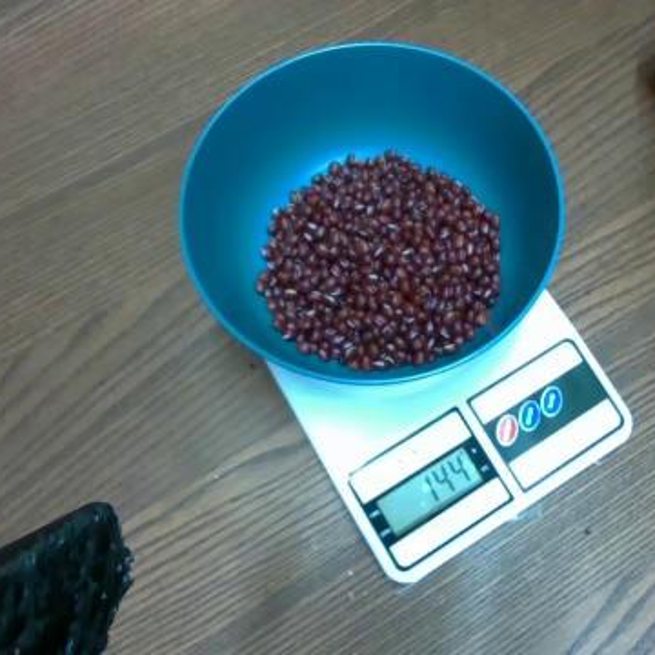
my fingertips and the display at (x=426, y=492): how far apart?
=> 215mm
Tell the distance of the fingers tips to the bowl at (x=362, y=99).
=> 265mm
How far does the scale at (x=446, y=446) sit to either side of the jaws?
=> 17mm right
What's the forward offset of the scale at (x=446, y=446) from the fingertips along the tool axis?
=> 179mm
